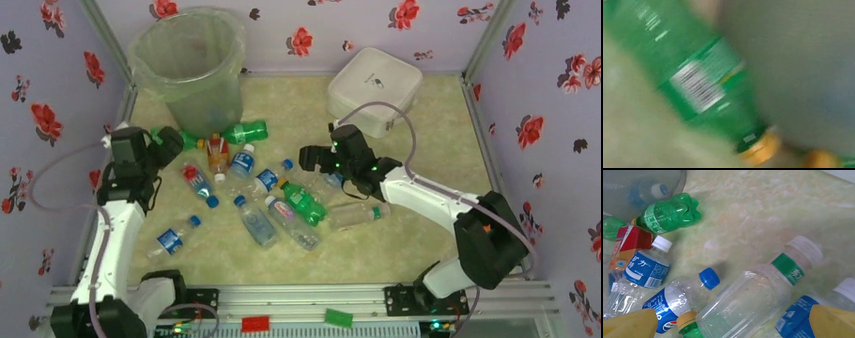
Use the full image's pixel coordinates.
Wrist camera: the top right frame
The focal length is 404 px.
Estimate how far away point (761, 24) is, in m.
0.29
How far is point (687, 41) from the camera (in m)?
0.26
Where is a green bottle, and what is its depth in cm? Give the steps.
Position in the image: (689, 77)
Edges: (664, 94), (726, 42)
Size in the image = sqrt((726 - 664)^2 + (94 - 42)^2) = 81 px
Physical size: about 5.5 cm
Depth = focal length * physical size / size in the image = 404 * 5.5 / 81 = 27.4 cm
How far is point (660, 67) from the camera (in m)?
0.26
